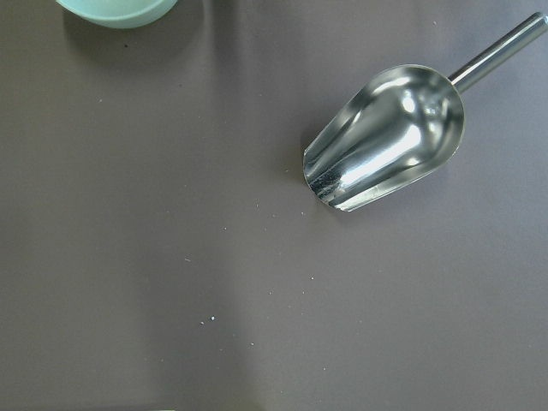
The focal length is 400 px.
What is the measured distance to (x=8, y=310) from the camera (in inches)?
14.90

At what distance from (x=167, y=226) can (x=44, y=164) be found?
5.22 inches

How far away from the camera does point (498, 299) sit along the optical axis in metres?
0.381

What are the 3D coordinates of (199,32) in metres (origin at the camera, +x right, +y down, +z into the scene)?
(-0.074, -0.168, 0.385)

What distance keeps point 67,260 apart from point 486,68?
0.427 m

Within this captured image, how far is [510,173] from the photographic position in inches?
15.12

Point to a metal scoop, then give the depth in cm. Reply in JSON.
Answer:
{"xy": [385, 140], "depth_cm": 36.0}

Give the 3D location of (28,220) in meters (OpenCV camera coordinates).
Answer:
(-0.237, 0.016, 0.380)

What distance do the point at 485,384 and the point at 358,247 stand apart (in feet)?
0.591

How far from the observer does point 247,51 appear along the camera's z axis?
385 millimetres

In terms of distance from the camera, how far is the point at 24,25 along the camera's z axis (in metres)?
0.384

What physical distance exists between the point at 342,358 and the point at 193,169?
23.1 cm

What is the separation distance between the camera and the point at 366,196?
1.210ft

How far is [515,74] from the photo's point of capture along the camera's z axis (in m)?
0.386

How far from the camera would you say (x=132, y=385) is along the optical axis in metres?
0.378
